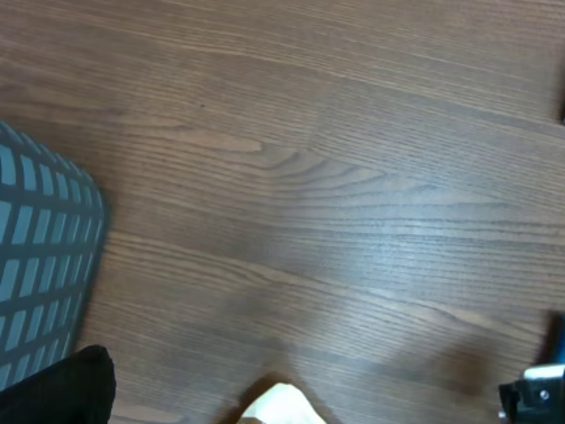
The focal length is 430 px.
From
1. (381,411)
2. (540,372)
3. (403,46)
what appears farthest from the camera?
(403,46)

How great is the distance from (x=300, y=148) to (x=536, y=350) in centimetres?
32.4

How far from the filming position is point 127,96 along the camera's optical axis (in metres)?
0.465

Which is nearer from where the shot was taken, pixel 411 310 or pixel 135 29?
pixel 411 310

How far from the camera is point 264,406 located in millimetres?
400

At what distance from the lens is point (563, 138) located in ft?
1.401

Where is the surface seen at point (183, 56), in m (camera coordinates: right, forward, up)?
(-0.102, 0.464, 0.163)

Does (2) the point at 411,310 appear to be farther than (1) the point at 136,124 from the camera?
No

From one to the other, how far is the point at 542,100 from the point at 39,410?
19.91 inches

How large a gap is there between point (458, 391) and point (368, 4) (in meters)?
0.421

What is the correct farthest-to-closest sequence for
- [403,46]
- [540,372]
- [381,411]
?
[403,46] → [381,411] → [540,372]

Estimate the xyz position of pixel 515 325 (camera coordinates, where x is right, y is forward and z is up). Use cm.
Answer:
(24.3, 41.3, -11.8)

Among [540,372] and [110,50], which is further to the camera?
[110,50]

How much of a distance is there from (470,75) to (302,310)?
1.010ft

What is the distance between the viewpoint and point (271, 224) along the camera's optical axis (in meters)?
0.441

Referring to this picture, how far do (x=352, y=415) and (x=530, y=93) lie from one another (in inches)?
15.32

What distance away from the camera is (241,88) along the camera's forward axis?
45.7 cm

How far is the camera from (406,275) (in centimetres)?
42.6

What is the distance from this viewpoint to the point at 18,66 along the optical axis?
47.6cm

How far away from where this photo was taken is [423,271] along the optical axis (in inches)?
16.74

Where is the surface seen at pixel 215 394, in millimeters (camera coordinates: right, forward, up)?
(-66, 430, -183)

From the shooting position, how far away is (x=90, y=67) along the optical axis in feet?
1.543

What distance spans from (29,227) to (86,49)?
0.261m
